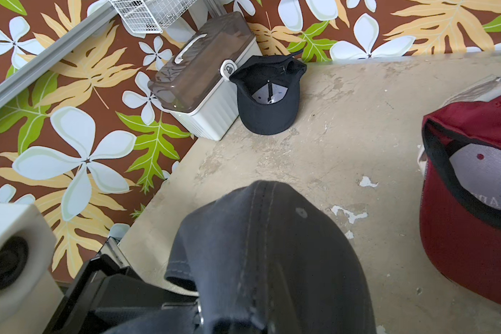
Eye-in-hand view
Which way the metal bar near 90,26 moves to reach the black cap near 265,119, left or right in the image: right.
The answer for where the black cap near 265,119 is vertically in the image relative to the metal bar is down.
